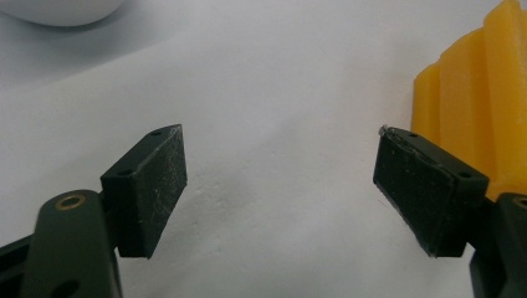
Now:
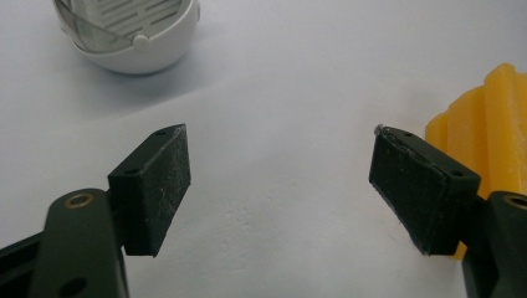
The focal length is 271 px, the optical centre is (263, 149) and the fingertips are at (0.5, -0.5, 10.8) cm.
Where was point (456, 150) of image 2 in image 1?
[451, 103]
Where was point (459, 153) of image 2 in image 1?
[454, 106]
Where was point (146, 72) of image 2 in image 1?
[79, 24]
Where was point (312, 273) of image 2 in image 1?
[298, 249]
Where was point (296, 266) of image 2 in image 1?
[280, 243]
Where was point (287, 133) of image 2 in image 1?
[263, 93]
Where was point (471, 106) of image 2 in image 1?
[468, 52]
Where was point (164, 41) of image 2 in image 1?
out of view
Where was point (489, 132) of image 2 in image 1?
[491, 79]
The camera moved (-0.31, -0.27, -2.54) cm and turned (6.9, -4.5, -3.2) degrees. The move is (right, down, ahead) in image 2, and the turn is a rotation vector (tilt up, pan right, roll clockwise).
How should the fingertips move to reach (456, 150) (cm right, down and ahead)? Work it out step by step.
Match in image 1: (451, 103)
Lens distortion: small
Corrected for the turn = (451, 103) rotated by (-6.9, 4.5, 3.2) degrees = (484, 146)
Disparity in x = 484 − 456 = 28 px
Pixels from centre = 484 − 263 = 221 px
Depth = (focal length × move right − pixels from centre × move ahead) / disparity = (271 × (-0.31) − 221 × (-2.54)) / 28 = (-84.01 − (-561.34)) / 28 = 477.33 / 28 = 17.0 cm
Right of the camera ≈ 12.3 cm
Down from the camera ≈ 0.1 cm
Offset = (right, down, depth) − fingertips = (12.3, 0.1, 17.0) − (0.5, -0.5, 10.8) = (11.8, 0.6, 6.2) cm
If I closed now, would that point be between the fingertips? no
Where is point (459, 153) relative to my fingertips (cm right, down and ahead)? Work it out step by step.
Match in image 1: (454, 106)
Lens distortion: small
Corrected for the turn = (454, 106) rotated by (-6.9, 4.5, 3.2) degrees = (487, 149)
Disparity in x = 487 − 459 = 28 px
Pixels from centre = 487 − 263 = 224 px
Depth = (focal length × move right − pixels from centre × move ahead) / disparity = (271 × (-0.31) − 224 × (-2.54)) / 28 = (-84.01 − (-568.96)) / 28 = 484.95 / 28 = 17.3 cm
Right of the camera = (x − centre x) × depth / focal length = (459 − 263) × 17.3 / 271 = 12.5 cm
Down from the camera = (y − centre y) × depth / focal length = (153 − 149) × 17.3 / 271 = 0.3 cm
Offset = (right, down, depth) − fingertips = (12.5, 0.3, 17.3) − (0.5, -0.5, 10.8) = (12.0, 0.8, 6.5) cm
If I closed now, would that point be between the fingertips? no
